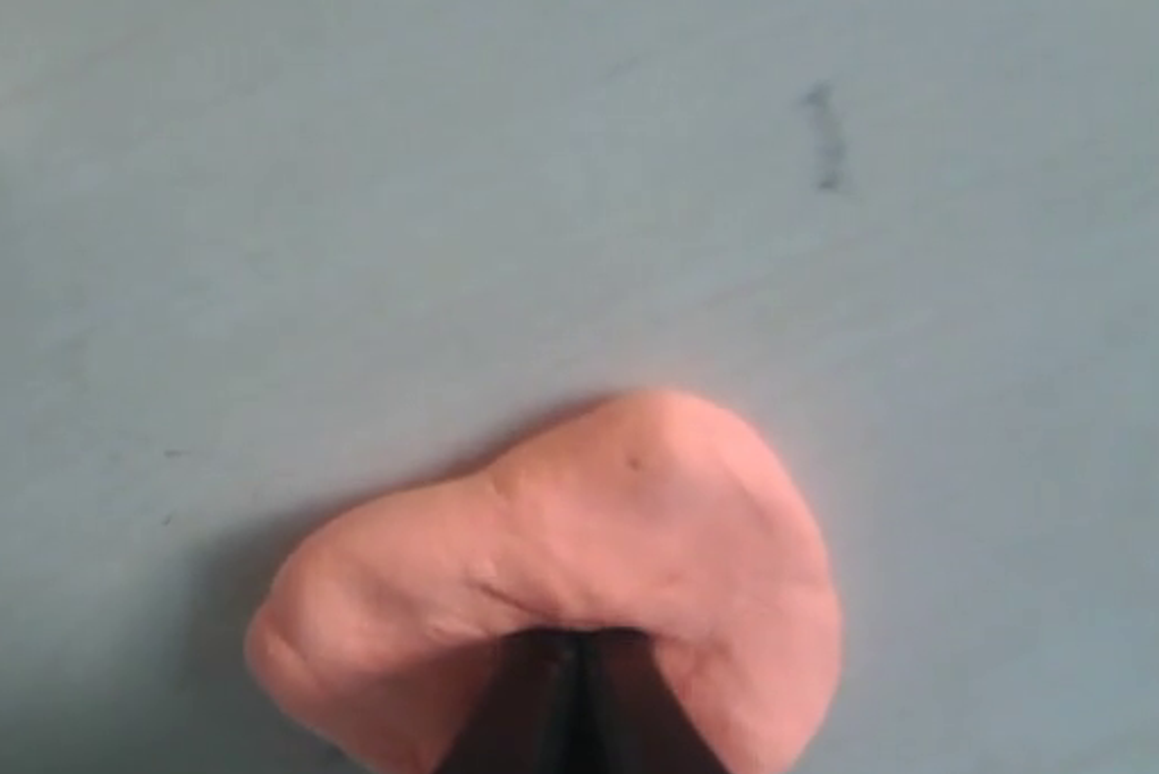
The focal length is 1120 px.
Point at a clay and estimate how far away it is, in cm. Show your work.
Position in the image: (647, 514)
Opposite edges: (270, 593), (830, 586)
Span in pixels = √((830 - 270)² + (593 - 586)²) = 560 px
Physical span ≈ 5.9 cm
Depth = focal length · physical span / span in pixels = 1120 · 5.9 / 560 = 11.8 cm
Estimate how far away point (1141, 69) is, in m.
0.106
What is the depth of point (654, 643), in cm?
12.0
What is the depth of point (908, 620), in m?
0.134
